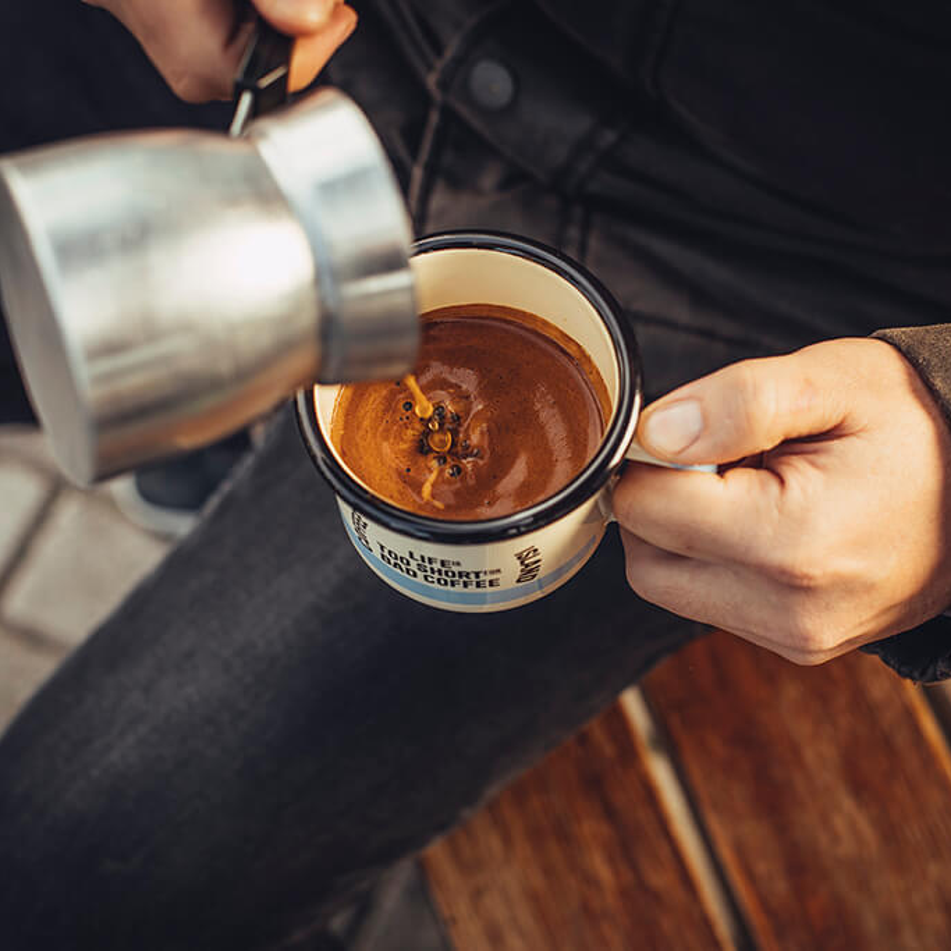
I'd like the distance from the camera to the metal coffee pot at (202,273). Approx. 24.5 centimeters
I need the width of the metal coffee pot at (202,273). Approx. 8.9 centimeters
